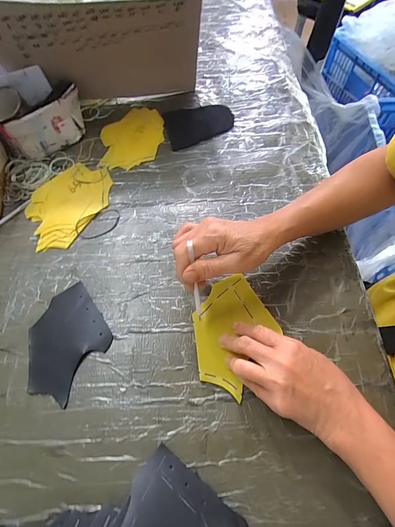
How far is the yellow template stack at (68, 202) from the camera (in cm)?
45.4
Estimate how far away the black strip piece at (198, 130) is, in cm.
51.7
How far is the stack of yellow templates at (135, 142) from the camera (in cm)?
51.4
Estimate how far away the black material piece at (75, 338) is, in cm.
35.8
